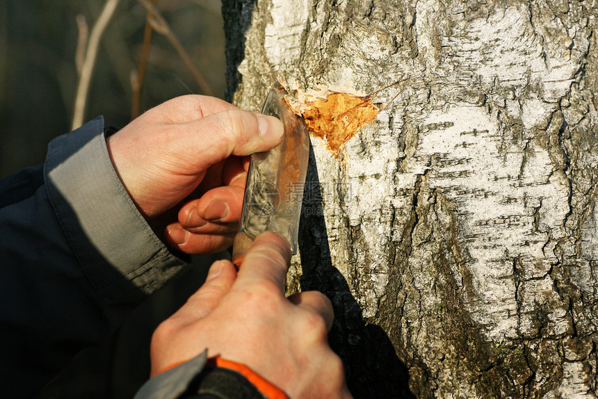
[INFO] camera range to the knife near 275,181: 291 millimeters
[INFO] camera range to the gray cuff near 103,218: 289 millimeters
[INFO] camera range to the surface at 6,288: 283 millimeters
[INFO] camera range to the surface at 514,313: 260 millimeters
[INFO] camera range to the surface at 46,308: 290 millimeters
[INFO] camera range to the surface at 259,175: 293 millimeters
